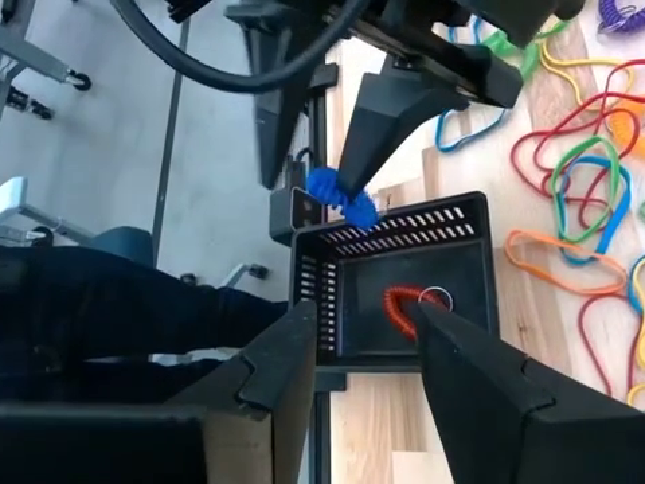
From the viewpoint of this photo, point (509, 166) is 32.8 cm away.
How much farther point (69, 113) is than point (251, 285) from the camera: 149.3 cm.
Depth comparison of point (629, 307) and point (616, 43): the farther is point (616, 43).
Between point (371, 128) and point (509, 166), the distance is 15.8 cm.
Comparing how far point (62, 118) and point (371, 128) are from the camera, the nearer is point (371, 128).
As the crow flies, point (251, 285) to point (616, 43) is 143.0 cm.
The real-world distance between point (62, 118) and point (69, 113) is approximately 7.5 cm.
